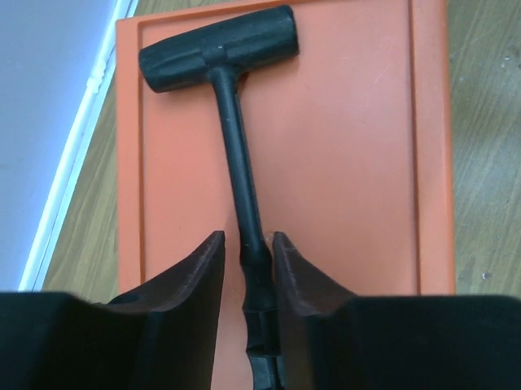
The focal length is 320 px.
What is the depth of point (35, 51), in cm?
28.2
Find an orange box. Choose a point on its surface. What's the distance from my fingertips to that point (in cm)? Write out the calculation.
Where the fingertips would meet: at (248, 239), depth ≈ 14.9 cm
Orange box: at (348, 119), depth ≈ 14.6 cm
Forward = object depth − fingertip depth = 14.6 − 14.9 = -0.3 cm
Right of the fingertips ≈ 4.6 cm
Down from the fingertips ≈ -5.5 cm
Straight-line distance = √(forward² + right² + down²) = √((-0.3)² + 4.6² + (-5.5)²) = 7.2 cm
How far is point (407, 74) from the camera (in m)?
0.142
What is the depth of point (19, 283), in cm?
35.4
